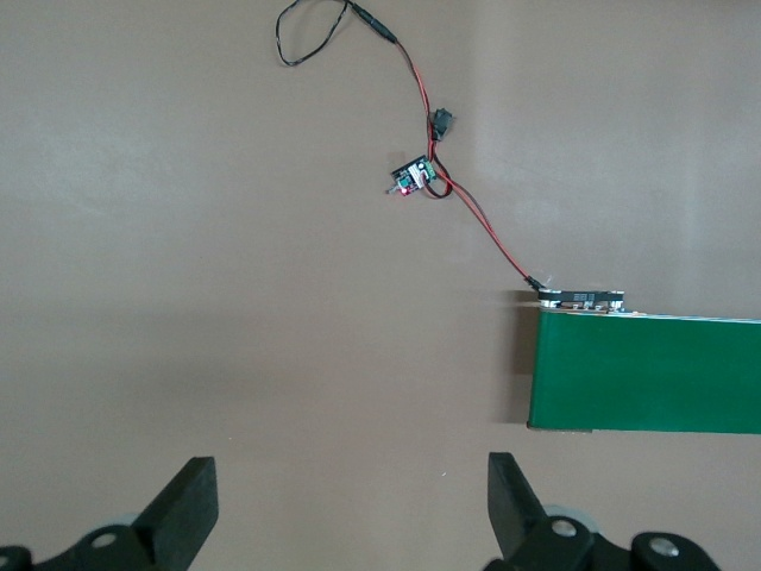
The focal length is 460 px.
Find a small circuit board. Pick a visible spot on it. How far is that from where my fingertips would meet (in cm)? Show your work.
Where the fingertips would meet: pixel (355, 465), depth ≈ 16.4 cm
Small circuit board: pixel (410, 177), depth ≈ 59.6 cm
Ahead = object depth - fingertip depth = 59.6 - 16.4 = 43.2 cm
Right of the fingertips ≈ 4.4 cm
Down from the fingertips ≈ -20.8 cm
Straight-line distance = √(ahead² + right² + down²) = √(43.2² + 4.4² + (-20.8)²) = 48.1 cm
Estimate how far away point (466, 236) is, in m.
0.618
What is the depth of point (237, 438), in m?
0.638
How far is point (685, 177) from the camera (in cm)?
62.1
